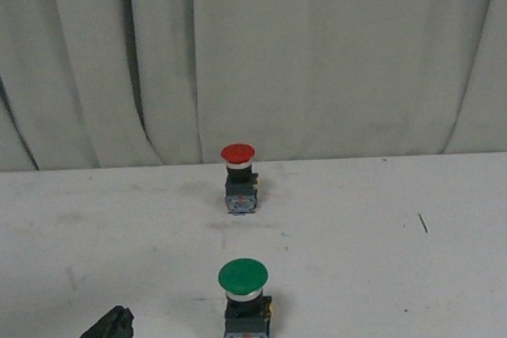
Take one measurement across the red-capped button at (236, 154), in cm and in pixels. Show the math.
Real size ≈ 3.6 cm
Edges: (221, 154), (254, 154)
Size in the image = 254 - 221 = 33 px
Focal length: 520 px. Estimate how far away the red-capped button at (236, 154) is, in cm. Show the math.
Depth = focal length · real size / size in the image = 520 · 3.6 / 33 = 56.7 cm
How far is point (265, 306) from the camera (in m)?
0.409
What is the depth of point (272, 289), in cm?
49.3
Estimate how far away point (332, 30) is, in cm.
59.7
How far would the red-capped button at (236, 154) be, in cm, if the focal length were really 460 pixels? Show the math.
Depth = focal length · real size / size in the image = 460 · 3.6 / 33 = 50.2 cm
